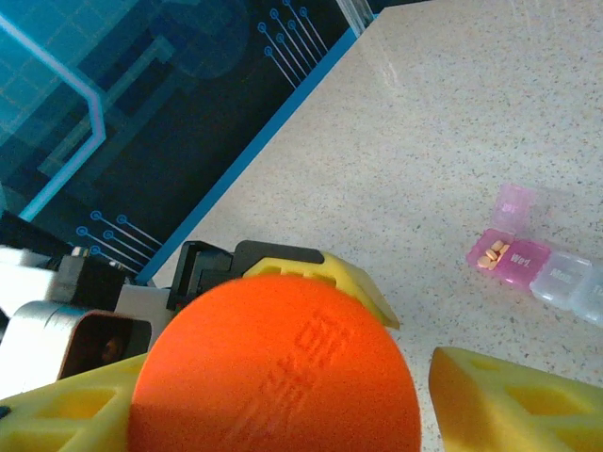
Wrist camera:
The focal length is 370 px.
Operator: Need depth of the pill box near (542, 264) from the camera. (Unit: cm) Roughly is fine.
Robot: 29 cm.
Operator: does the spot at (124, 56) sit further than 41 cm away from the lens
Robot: Yes.
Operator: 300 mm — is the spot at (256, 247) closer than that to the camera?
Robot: Yes.
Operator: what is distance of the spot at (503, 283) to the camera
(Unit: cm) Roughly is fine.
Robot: Depth: 32 cm.
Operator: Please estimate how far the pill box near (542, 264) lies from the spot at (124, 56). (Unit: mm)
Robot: Estimated: 647 mm.
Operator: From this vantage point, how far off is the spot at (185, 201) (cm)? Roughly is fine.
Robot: It's about 74 cm away.
